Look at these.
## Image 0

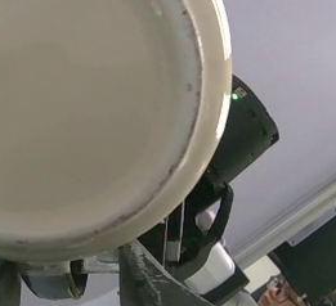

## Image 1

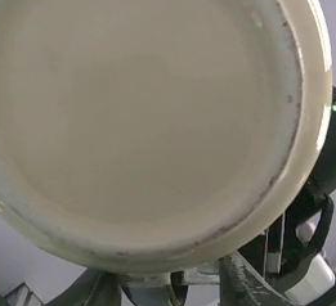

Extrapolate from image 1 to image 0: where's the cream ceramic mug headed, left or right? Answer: left
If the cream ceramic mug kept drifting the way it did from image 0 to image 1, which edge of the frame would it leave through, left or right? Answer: right
